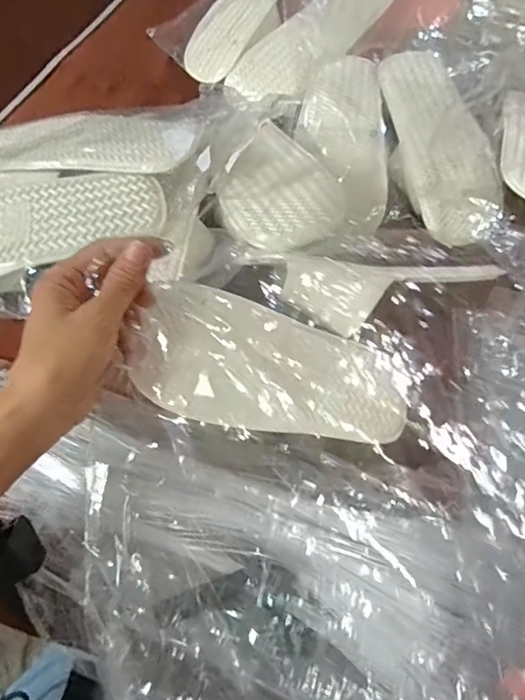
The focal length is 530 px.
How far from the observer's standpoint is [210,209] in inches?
18.49

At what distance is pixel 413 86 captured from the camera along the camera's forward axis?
0.57 meters

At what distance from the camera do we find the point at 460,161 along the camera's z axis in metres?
0.55

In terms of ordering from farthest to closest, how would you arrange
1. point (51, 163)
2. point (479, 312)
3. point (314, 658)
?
1. point (51, 163)
2. point (479, 312)
3. point (314, 658)

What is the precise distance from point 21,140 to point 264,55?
30.3 centimetres

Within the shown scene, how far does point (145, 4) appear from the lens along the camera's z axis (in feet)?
2.42

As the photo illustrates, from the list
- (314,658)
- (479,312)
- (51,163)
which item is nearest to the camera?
(314,658)

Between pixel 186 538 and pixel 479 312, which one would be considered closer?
pixel 186 538

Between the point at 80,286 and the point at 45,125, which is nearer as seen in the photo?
the point at 80,286

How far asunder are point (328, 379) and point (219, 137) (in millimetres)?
233

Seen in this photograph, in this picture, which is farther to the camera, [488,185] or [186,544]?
[488,185]

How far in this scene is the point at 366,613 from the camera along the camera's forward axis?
364 millimetres

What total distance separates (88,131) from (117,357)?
0.30m

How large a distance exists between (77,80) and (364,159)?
0.42 m

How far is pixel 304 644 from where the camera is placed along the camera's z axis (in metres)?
0.35

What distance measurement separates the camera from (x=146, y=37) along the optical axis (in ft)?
2.31

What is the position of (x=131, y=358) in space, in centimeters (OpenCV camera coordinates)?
(-8.2, 0.5, 32.8)

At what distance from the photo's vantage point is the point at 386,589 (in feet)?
1.22

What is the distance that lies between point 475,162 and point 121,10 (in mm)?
545

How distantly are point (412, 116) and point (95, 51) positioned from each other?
0.43 metres

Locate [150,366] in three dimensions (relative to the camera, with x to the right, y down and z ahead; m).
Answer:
(-0.072, 0.010, 0.337)

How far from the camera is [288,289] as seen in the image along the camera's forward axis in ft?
1.36

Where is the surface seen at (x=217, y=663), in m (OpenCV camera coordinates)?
(-0.029, 0.200, 0.346)
